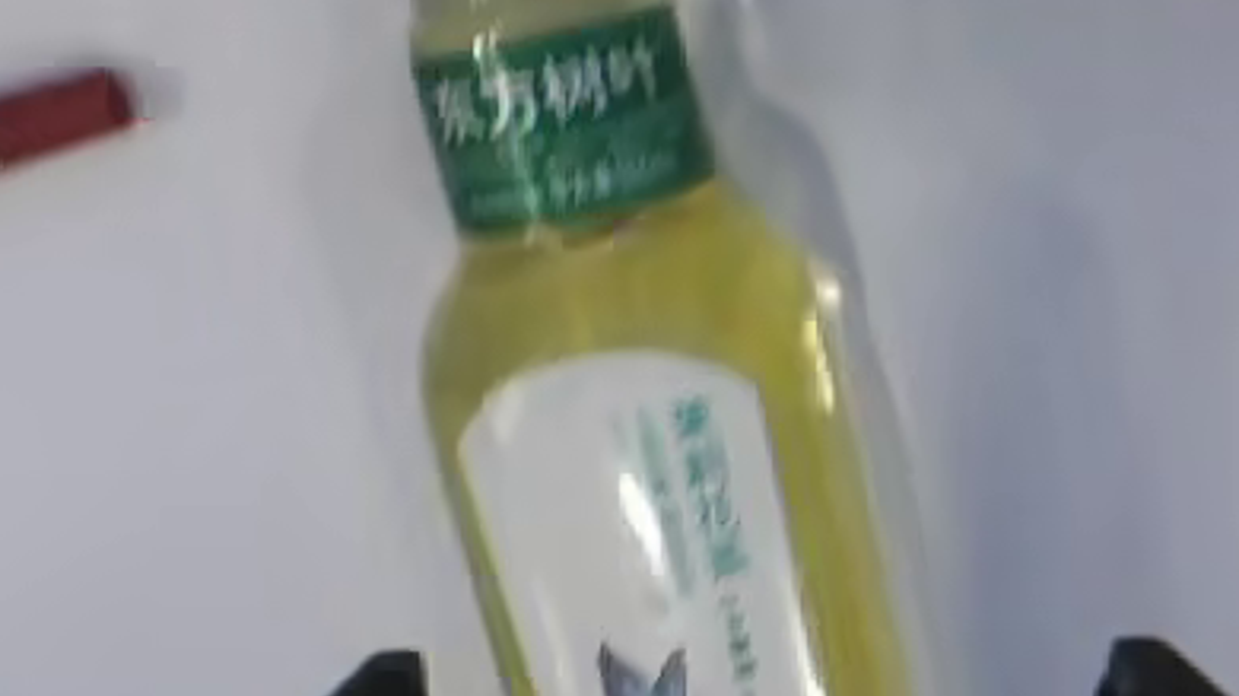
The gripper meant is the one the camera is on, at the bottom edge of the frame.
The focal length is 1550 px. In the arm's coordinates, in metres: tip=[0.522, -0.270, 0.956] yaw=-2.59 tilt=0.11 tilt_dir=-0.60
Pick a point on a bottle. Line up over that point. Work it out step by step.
Bottle: pixel (665, 484)
Going straight down, the gripper lands at: (774, 292)
Gap right in the picture ≈ -0.016 m
Gap up in the picture ≈ -0.023 m
Picture right, in the arm's axes = (cos(yaw), sin(yaw)) = (cos(-2.59), sin(-2.59)) = (-0.852, -0.524)
Picture up, in the arm's axes = (-sin(yaw), cos(yaw)) = (0.524, -0.852)
Move = gap right × picture right + gap up × picture up = -0.016 × (-0.852, -0.524) + (-0.023) × (0.524, -0.852) = (0.002, 0.028) m
Goal = tip + move = (0.522, -0.270) + (0.002, 0.028) = (0.524, -0.242) m
Distance to move = √(0.002² + 0.028²) = 0.028 m
Lined up already (within 0.02 m)? 0.028 ≥ 0.02, so no
